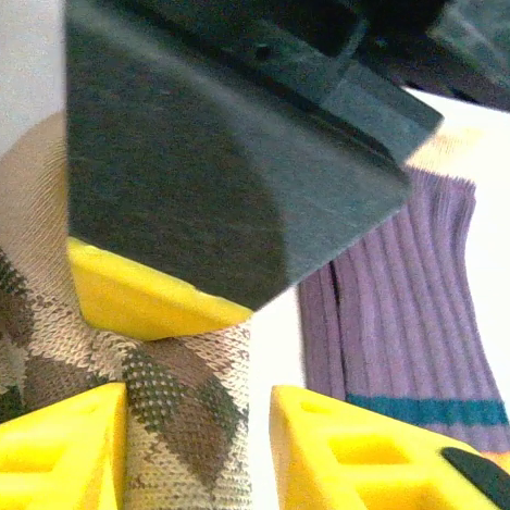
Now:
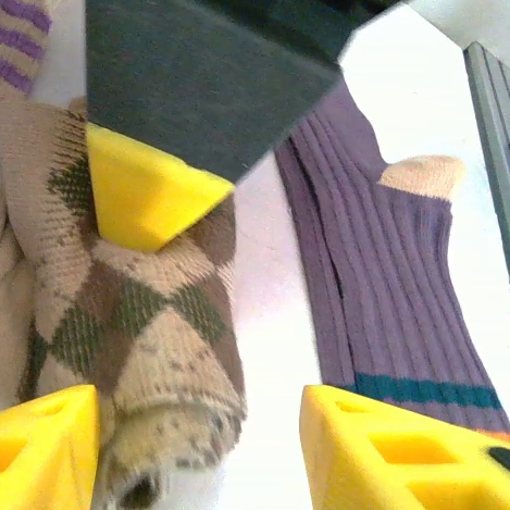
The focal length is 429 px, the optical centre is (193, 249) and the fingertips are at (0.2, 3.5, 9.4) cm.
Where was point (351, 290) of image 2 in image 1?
[350, 293]
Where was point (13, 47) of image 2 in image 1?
out of view
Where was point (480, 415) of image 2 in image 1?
[486, 436]
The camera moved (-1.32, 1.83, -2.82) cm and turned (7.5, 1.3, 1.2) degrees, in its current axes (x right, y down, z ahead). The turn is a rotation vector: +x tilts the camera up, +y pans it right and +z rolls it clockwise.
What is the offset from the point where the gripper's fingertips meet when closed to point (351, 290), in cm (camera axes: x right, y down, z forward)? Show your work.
Match in image 1: (350, 293)
Lens distortion: small
Corrected for the turn = (350, 293) rotated by (-7.5, -1.3, -1.2) degrees = (344, 347)
Shift in y = 347 − 290 = 57 px
Pixels from centre = 347 − 249 = 98 px
Depth = (focal length × move down − pixels from centre × move ahead) / shift = (429 × 1.83 − 98 × (-2.82)) / 57 = (785.07 − (-276.36)) / 57 = 1061.43 / 57 = 18.6 cm
Right of the camera = (x − centre x) × depth / focal length = (351 − 193) × 18.6 / 429 = 6.9 cm
Down from the camera = (y − centre y) × depth / focal length = (290 − 249) × 18.6 / 429 = 1.8 cm
From the fingertips = (right, down, depth) − fingertips = (6.9, 1.8, 18.6) − (0.2, 3.5, 9.4) = (6.7, -1.7, 9.2) cm
Between the fingers? no
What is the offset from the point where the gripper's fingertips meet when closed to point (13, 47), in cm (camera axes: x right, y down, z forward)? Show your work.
Match in image 1: out of view, so can't triangulate
Depth by eye ≈ 16.2 cm
Right of the camera = (x − centre x) × depth / focal length = (13 − 193) × 16.2 / 429 = -6.8 cm
Down from the camera = (y − centre y) × depth / focal length = (47 − 249) × 16.2 / 429 = -7.6 cm
From the fingertips = (right, down, depth) − fingertips = (-6.8, -7.6, 16.2) − (0.2, 3.5, 9.4) = (-7.0, -11.1, 6.8) cm
Between the fingers? no
